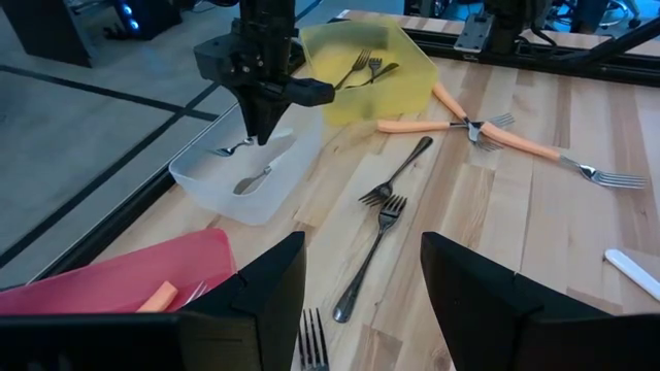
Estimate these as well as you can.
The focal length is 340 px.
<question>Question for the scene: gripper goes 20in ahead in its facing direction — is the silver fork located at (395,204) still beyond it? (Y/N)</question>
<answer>N.</answer>
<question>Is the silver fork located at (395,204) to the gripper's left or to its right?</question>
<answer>Right.</answer>
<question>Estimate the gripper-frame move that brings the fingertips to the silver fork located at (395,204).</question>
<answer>2.6in right, 4.1in down and 11.3in forward.</answer>
